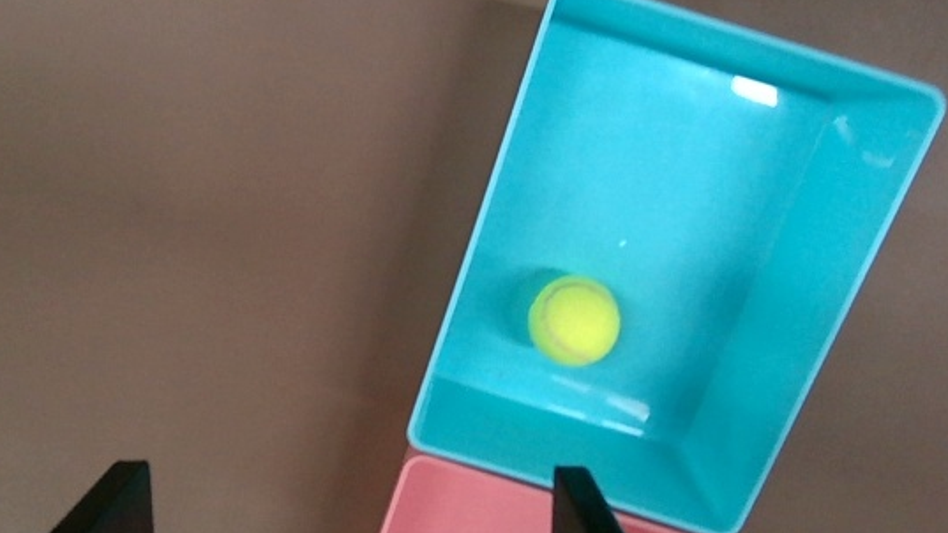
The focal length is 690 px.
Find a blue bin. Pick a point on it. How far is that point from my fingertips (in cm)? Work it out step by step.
Where the fingertips would meet: pixel (358, 480), depth ≈ 16.4 cm
Blue bin: pixel (823, 316), depth ≈ 44.0 cm
Ahead = object depth − fingertip depth = 44.0 − 16.4 = 27.6 cm
Right of the fingertips ≈ 28.4 cm
Down from the fingertips ≈ -0.5 cm
Straight-line distance = √(ahead² + right² + down²) = √(27.6² + 28.4² + (-0.5)²) = 39.6 cm
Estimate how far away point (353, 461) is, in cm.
59.0
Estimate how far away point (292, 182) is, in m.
0.536
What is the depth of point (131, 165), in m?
0.542
